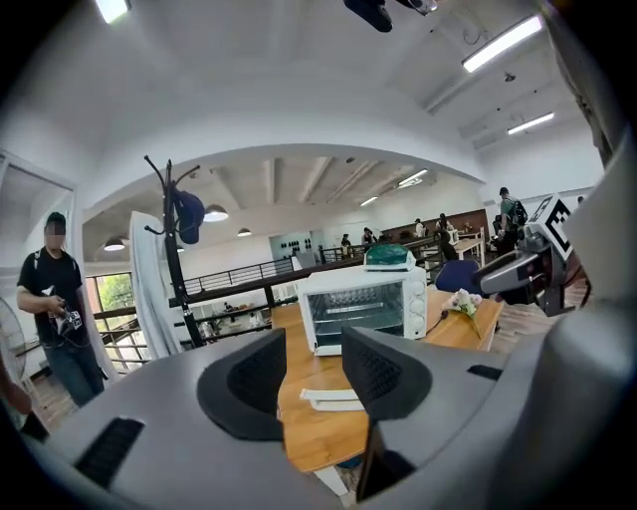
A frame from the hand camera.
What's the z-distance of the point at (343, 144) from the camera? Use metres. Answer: Roughly 1.299 m
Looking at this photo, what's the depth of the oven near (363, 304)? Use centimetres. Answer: Roughly 66.2 cm
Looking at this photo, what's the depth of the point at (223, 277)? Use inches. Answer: Roughly 217.6 in
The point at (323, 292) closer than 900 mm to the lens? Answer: Yep
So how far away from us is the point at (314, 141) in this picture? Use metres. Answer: Roughly 1.213 m
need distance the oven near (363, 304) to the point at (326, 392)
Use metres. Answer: Roughly 0.442 m
